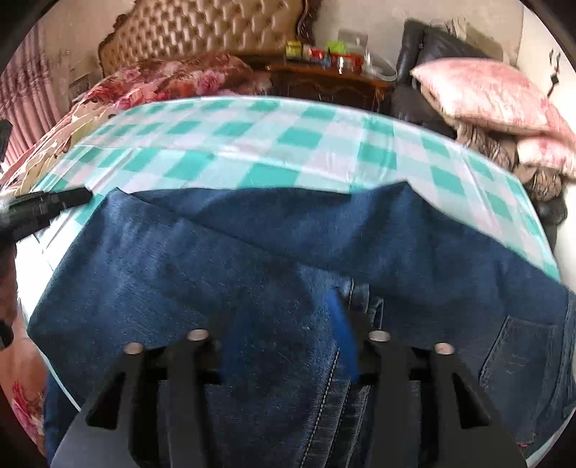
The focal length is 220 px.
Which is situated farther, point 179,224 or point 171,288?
point 179,224

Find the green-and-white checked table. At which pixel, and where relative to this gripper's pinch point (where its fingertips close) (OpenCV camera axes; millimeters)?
[251,143], offset (-53, -167, 155)

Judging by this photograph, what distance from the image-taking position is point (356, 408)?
0.099 meters

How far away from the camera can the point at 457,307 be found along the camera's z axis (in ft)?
0.421

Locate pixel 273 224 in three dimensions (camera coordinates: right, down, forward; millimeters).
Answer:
(-13, -11, 175)

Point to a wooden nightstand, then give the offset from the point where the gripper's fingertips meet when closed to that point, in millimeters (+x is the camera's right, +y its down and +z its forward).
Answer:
[324, 79], offset (152, -738, 657)

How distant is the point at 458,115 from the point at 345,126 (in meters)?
0.394

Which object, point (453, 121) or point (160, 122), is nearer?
point (160, 122)

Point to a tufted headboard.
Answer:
(215, 32)

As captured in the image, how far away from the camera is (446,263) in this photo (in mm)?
151

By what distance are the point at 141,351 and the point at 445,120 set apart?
30.28 inches

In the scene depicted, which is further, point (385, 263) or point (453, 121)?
point (453, 121)

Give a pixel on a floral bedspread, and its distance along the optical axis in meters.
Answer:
[172,79], 0.681 meters

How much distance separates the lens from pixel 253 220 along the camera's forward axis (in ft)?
0.580

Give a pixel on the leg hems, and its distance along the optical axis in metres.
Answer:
(343, 399), 0.102 metres

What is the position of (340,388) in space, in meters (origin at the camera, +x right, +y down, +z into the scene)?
(0.030, 0.088, 0.107)

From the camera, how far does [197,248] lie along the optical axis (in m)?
0.162

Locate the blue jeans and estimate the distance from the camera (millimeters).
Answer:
[230, 266], 153 millimeters

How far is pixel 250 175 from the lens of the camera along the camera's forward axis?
0.238 m

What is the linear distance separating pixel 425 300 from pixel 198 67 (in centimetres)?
123.2

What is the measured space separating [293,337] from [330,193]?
128 mm

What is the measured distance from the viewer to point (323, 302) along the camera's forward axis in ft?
0.449

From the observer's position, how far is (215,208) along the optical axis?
0.183 m
